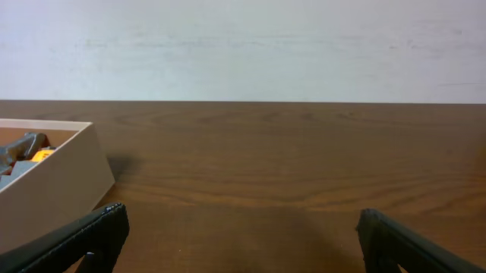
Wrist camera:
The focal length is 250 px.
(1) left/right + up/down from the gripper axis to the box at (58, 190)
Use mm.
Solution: Left: 197 millimetres, then down: 92 millimetres.
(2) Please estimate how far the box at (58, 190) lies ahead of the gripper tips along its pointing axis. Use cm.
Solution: 14.0 centimetres.
